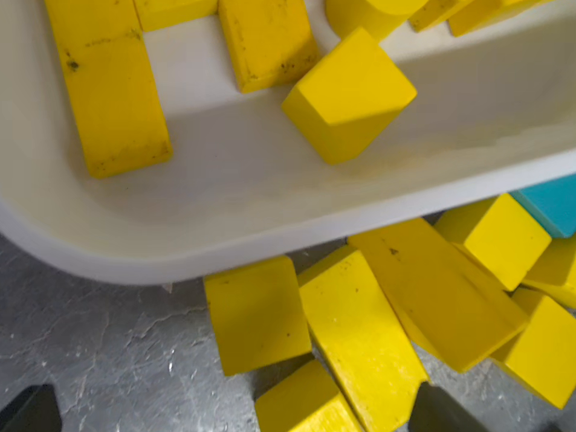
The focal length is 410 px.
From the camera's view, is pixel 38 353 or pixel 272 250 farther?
pixel 38 353

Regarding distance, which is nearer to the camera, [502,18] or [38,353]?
[38,353]

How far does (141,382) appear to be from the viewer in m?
0.152

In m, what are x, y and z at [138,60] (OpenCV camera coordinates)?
(-0.052, -0.050, 0.131)

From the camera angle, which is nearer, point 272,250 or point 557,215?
point 272,250

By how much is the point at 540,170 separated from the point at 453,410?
0.194 ft

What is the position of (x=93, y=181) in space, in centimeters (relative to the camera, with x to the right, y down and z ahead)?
(-7.1, -1.2, 13.8)

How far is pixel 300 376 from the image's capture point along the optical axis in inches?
6.32

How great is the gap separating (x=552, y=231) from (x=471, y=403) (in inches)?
2.90

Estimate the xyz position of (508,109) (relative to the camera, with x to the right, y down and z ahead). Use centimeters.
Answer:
(8.8, -4.2, 17.7)

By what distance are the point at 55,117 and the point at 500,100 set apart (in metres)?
0.174

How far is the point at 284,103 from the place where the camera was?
149mm

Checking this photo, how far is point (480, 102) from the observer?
176 millimetres

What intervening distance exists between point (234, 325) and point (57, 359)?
0.072 m

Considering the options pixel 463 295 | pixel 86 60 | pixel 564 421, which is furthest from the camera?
pixel 564 421

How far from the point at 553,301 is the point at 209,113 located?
0.487 ft

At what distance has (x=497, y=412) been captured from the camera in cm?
18.6

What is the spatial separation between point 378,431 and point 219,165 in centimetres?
10.7

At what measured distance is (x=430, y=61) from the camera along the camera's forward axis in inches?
6.74

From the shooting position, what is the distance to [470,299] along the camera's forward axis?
5.83 inches

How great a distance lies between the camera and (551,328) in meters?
0.174

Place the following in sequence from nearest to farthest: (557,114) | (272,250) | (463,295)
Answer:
(272,250)
(463,295)
(557,114)

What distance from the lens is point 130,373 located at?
15.1cm
